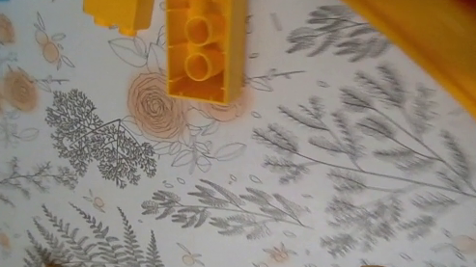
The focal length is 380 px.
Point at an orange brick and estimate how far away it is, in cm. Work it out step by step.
Position in the image: (205, 45)
Endpoints: (166, 47), (245, 49)
Size in pixels = √((245 − 166)² + (49 − 47)²) = 79 px
True size ≈ 3.7 cm
Depth = focal length × true size ÷ size in pixels = 380 × 3.7 ÷ 79 = 17.8 cm
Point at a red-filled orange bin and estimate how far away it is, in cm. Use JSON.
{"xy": [420, 12], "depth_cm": 11.7}
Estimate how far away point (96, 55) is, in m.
0.217
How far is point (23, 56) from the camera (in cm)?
23.7
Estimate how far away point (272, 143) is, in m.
0.196
